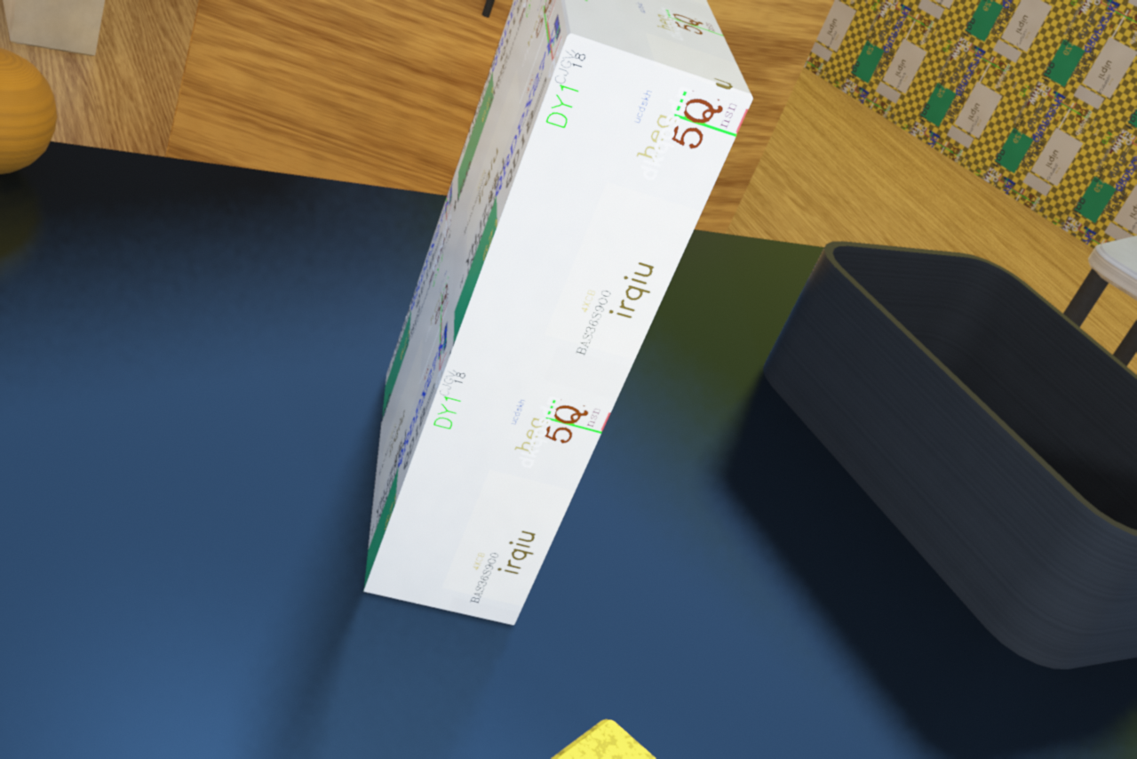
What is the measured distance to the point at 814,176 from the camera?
3019 mm

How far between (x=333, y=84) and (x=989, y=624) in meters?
1.426

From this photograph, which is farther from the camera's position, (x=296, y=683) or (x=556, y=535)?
(x=556, y=535)

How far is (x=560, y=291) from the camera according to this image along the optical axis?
41.9 centimetres

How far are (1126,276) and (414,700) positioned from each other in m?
1.463

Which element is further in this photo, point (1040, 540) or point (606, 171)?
point (1040, 540)

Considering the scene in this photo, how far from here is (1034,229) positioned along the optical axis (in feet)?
10.750

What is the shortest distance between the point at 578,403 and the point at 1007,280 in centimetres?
42.9

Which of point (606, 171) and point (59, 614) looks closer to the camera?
point (606, 171)

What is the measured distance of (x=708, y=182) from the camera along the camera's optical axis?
1.316 feet

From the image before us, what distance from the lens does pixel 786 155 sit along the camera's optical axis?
10.086 feet

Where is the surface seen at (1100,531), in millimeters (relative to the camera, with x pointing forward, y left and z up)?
(563, -227, -65)

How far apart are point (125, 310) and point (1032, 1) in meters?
3.200

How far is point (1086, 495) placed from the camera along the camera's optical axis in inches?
28.94

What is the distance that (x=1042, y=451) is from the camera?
760 millimetres

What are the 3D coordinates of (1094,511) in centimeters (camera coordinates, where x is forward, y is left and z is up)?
(56.4, -22.5, -5.6)

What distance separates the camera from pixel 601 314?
0.424 m
